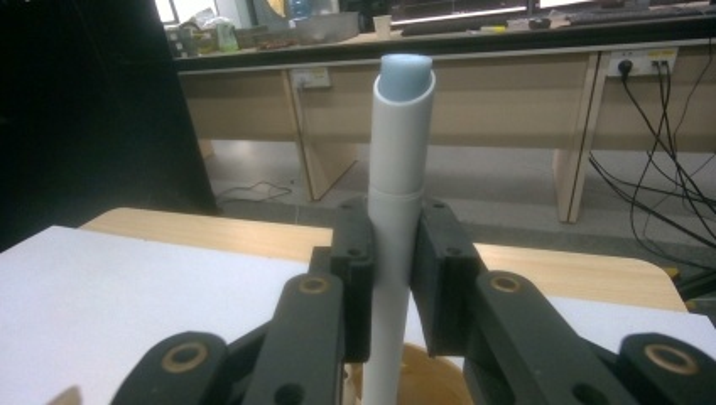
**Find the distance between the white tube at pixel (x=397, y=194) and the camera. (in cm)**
8.4

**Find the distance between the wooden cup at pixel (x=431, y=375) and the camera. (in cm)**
20.0

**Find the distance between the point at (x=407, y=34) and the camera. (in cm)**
134.6

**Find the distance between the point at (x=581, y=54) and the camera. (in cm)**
119.2

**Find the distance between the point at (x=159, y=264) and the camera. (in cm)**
43.6

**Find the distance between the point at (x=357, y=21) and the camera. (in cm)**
163.3

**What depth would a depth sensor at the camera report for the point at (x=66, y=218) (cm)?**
98.7

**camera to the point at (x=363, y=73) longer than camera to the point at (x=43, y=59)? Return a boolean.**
True

